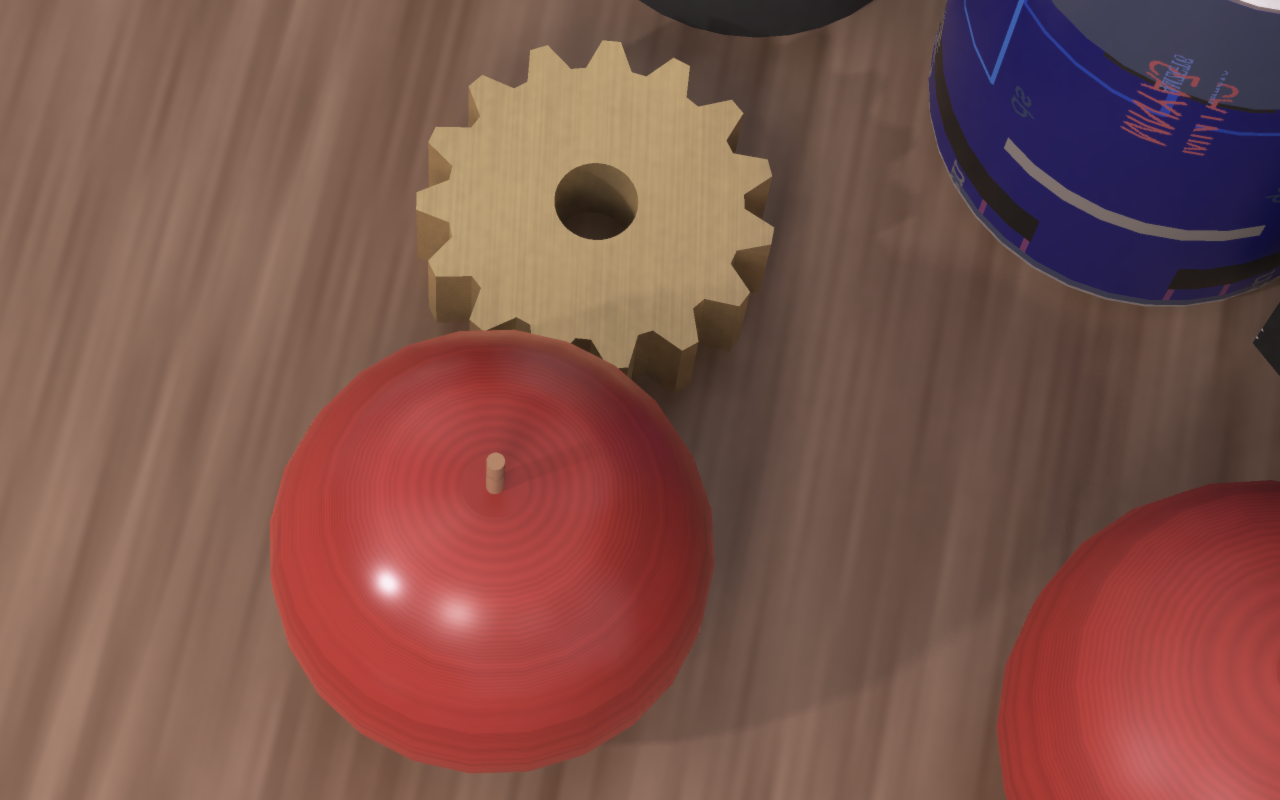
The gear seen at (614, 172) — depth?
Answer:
19.3 in
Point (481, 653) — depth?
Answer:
16.7 in
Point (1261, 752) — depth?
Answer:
16.3 in
